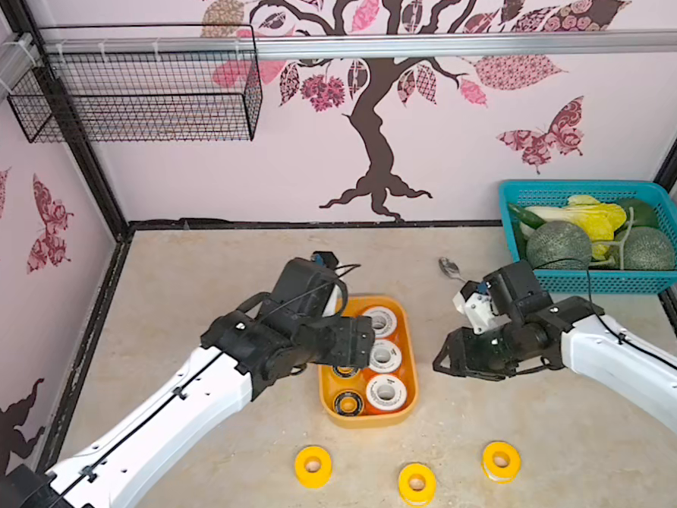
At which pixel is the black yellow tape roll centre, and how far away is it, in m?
(351, 402), 0.944 m
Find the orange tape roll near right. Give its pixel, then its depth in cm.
(384, 392), 92.9 cm
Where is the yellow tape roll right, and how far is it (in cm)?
(501, 460), 88.8 cm
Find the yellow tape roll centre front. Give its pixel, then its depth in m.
(423, 496), 0.848 m
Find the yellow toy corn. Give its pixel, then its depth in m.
(601, 222), 1.109 m
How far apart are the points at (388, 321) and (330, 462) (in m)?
0.272
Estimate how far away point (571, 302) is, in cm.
66.8
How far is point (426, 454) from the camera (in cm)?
90.4
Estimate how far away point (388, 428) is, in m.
0.931
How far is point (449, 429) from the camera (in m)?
0.932
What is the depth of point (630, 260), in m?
1.044
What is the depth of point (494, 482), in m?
0.873
